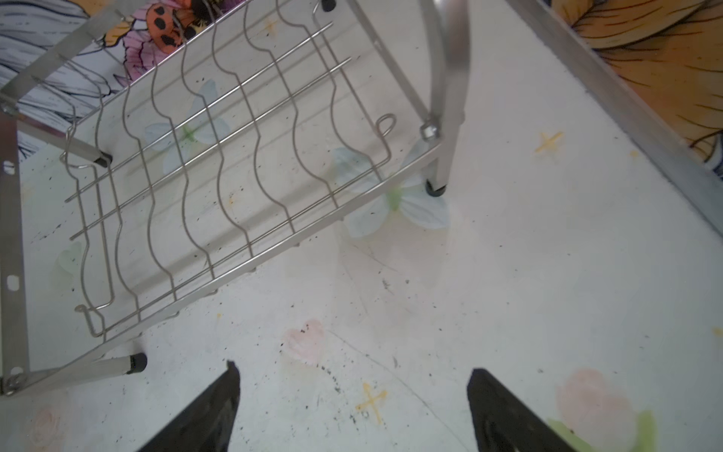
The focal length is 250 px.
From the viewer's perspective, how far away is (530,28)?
9.26 inches

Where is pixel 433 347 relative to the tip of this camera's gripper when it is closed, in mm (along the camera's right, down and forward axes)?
(59, 28, 97)

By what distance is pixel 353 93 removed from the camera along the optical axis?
25.2 centimetres

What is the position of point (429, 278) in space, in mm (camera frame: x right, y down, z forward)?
(60, 31, 203)

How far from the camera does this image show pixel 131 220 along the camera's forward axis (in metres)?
0.282

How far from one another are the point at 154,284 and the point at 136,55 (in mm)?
276

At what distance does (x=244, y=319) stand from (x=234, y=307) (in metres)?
0.015

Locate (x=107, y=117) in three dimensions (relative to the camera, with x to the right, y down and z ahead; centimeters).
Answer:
(-33.2, -15.0, 34.0)

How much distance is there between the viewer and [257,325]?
0.741ft

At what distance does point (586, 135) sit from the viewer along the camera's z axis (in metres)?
0.202

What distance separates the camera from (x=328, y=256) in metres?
0.224

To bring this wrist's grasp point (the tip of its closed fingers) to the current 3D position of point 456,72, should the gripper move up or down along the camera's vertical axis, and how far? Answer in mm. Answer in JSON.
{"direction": "up", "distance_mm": 115}

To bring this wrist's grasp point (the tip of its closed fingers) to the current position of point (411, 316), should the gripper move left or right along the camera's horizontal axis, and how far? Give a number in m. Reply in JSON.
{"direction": "right", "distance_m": 0.044}

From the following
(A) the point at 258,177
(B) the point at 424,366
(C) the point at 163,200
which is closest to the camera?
(B) the point at 424,366

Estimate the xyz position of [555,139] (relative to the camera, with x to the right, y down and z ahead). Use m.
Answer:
(0.164, -0.073, 0.206)

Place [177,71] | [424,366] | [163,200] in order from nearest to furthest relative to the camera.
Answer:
[424,366], [163,200], [177,71]

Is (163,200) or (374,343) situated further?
(163,200)

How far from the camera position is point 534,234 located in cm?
19.4

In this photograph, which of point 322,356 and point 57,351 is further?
point 57,351

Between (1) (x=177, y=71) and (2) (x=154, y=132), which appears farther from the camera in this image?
(1) (x=177, y=71)

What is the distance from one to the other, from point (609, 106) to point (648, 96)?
1.91 inches

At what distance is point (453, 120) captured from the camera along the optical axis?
0.420ft

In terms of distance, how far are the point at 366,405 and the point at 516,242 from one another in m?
0.164

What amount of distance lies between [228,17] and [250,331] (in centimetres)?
36.9

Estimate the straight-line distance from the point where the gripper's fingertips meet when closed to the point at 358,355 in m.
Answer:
0.114

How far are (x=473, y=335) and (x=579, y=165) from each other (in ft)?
0.490

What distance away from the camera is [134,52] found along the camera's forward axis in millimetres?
318
